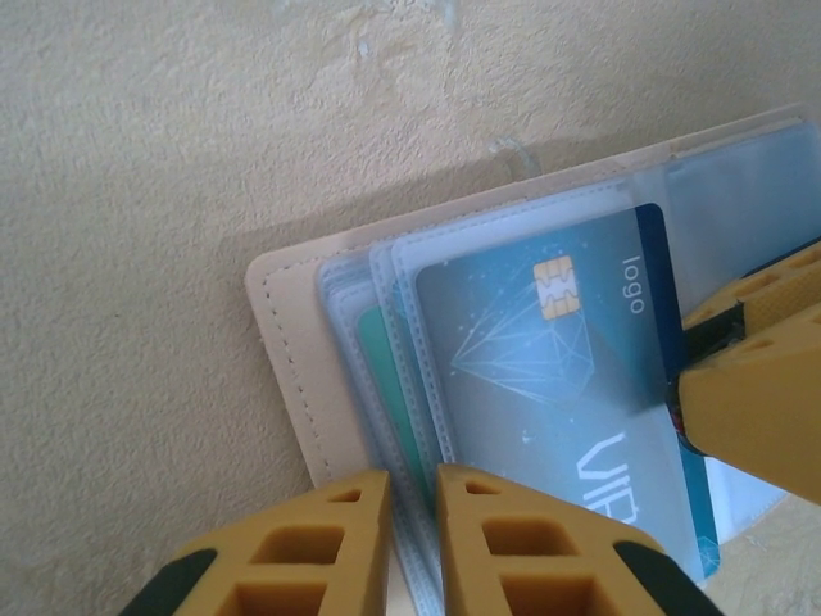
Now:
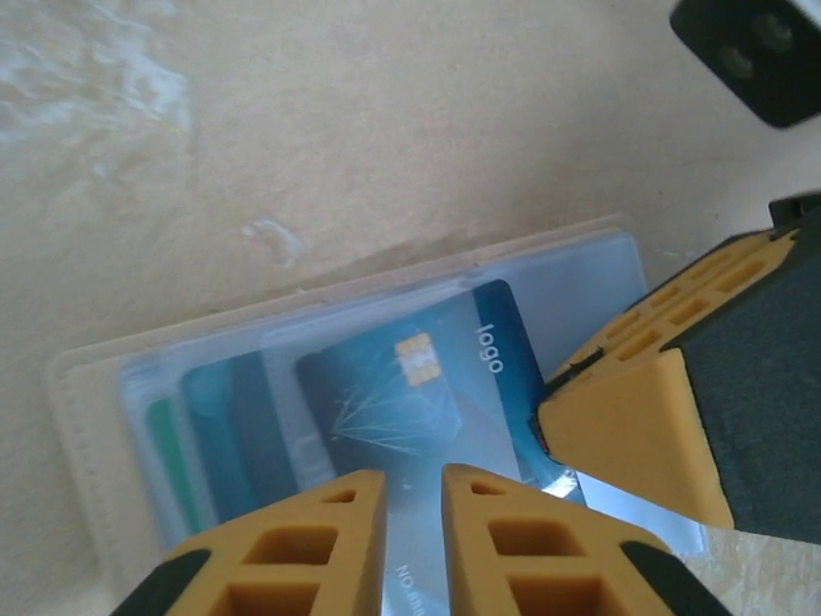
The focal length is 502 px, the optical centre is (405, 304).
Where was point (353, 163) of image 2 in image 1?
[594, 97]
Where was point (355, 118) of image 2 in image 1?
[601, 50]
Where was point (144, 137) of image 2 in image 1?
[410, 26]
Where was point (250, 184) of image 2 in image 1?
[500, 97]
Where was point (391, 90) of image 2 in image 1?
[636, 28]
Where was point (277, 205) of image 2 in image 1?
[522, 126]
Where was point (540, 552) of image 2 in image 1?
on the gripper
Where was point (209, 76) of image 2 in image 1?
out of view
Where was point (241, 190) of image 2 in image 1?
[492, 102]
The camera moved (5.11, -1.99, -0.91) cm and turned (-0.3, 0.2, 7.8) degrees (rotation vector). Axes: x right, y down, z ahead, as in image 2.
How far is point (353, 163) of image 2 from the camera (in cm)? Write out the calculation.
In image 1: (594, 97)
Lens distortion: small
Corrected for the turn = (594, 97) rotated by (0.3, -0.2, -7.8) degrees = (562, 71)
Shift in x = 562 − 353 = 209 px
Pixels from centre = 562 − 405 = 157 px
Depth = (focal length × move right − pixels from centre × move ahead) ÷ shift = (502 × 5.11 − 157 × (-0.91)) ÷ 209 = (2565.22 − (-142.87)) ÷ 209 = 2708.09 ÷ 209 = 13.0 cm
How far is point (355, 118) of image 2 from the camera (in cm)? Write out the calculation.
In image 1: (601, 50)
Lens distortion: small
Corrected for the turn = (601, 50) rotated by (0.3, -0.2, -7.8) degrees = (563, 23)
Shift in x = 563 − 355 = 208 px
Pixels from centre = 563 − 405 = 158 px
Depth = (focal length × move right − pixels from centre × move ahead) ÷ shift = (502 × 5.11 − 158 × (-0.91)) ÷ 208 = (2565.22 − (-143.78)) ÷ 208 = 2709 ÷ 208 = 13.0 cm
